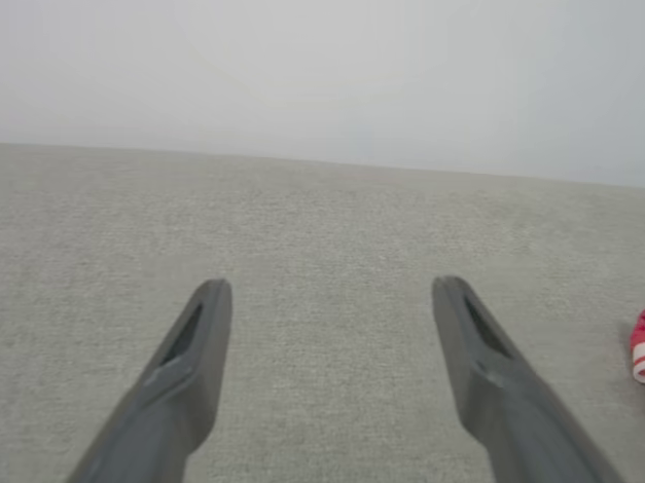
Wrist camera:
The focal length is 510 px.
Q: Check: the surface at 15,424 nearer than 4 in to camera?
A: no
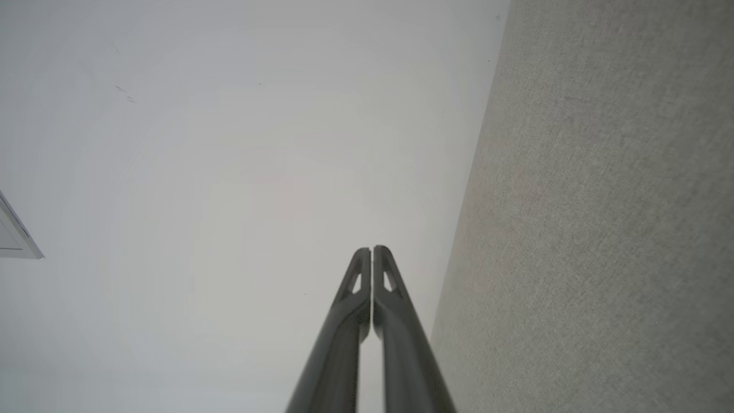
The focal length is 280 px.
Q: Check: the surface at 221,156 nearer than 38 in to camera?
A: yes
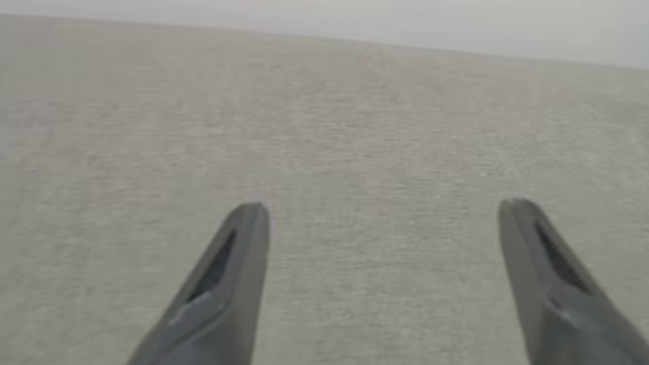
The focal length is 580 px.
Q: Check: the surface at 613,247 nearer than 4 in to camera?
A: no
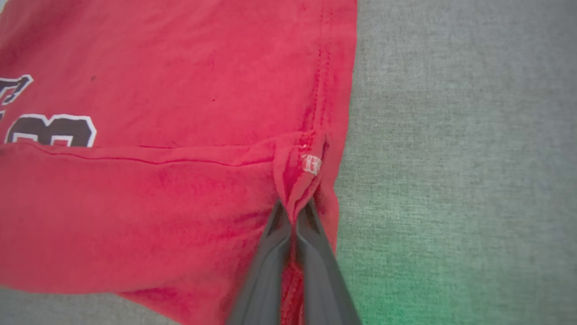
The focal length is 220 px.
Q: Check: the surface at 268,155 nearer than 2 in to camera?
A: no
